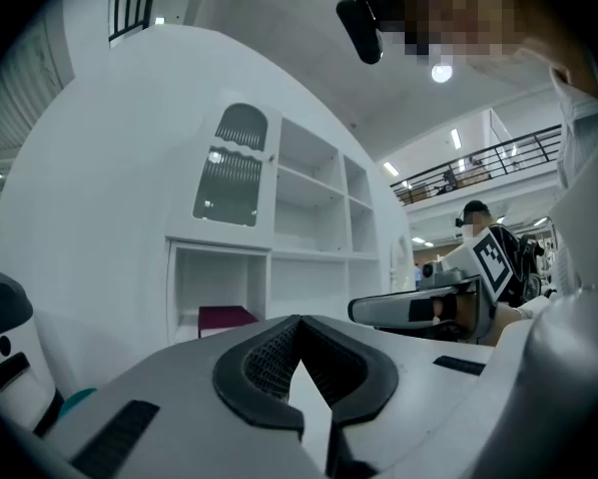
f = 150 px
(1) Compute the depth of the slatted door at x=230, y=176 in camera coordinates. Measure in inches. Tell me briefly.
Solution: The slatted door at x=230, y=176 sits 16.6 in from the camera.
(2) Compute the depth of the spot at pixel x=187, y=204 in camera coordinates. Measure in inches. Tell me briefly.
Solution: The spot at pixel x=187, y=204 sits 13.3 in from the camera.
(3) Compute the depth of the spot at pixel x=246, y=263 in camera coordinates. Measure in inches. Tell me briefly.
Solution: The spot at pixel x=246, y=263 sits 25.0 in from the camera.
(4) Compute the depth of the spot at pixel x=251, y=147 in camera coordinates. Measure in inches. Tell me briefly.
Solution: The spot at pixel x=251, y=147 sits 18.8 in from the camera.
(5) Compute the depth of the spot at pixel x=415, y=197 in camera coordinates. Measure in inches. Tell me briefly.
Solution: The spot at pixel x=415, y=197 sits 138.4 in from the camera.
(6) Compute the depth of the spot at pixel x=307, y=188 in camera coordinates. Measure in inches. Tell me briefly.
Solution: The spot at pixel x=307, y=188 sits 27.3 in from the camera.
